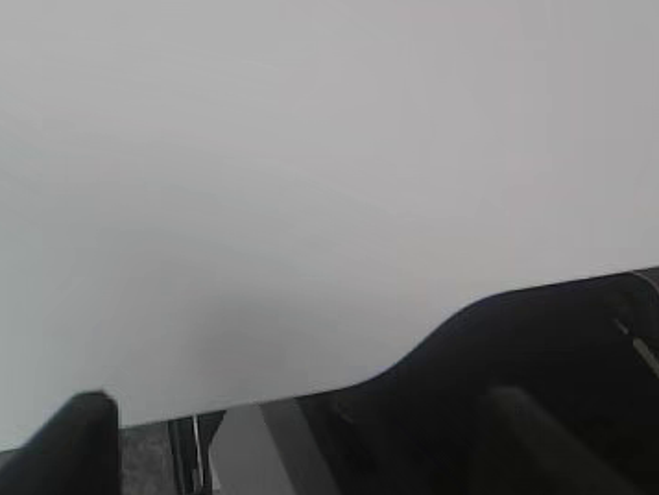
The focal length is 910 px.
Would you say the surface at (539, 95) or the surface at (340, 458) is farther from the camera?
A: the surface at (539, 95)
B: the surface at (340, 458)
-> B: the surface at (340, 458)
Going by depth from the camera, is the surface at (613, 294) the nearer one relative to the surface at (320, 246)?
A: Yes
B: No
-> B: No
Tell me the distance from the camera to the surface at (26, 185).
A: 465 mm
B: 293 mm
C: 736 mm
-> B: 293 mm
Distance between the surface at (26, 185) and the surface at (519, 198) please
A: 171 mm
B: 374 mm
C: 1778 mm
D: 815 mm
-> A: 171 mm
does the surface at (106, 381) sit further than 500 mm away from the lens
A: No
B: Yes
-> A: No
How far back from the lens is the surface at (519, 198)?
A: 330 mm
B: 184 mm
-> A: 330 mm
